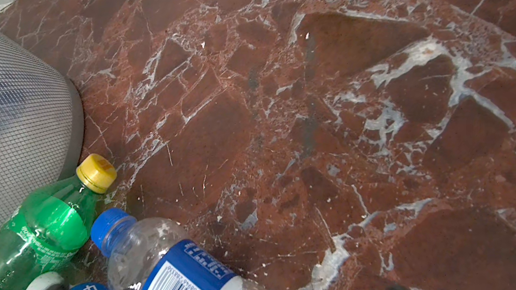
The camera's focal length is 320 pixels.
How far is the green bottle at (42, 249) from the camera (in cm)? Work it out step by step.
Actual span ≈ 5.6 cm
Opposite edges: (8, 220), (63, 267)
Apparent span = √((63 − 8)² + (267 − 220)²) = 72 px
Depth = focal length × actual span ÷ apparent span = 320 × 5.6 ÷ 72 = 24.9 cm
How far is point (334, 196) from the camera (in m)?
0.22
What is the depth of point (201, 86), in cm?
29.9
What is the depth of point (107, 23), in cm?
39.0
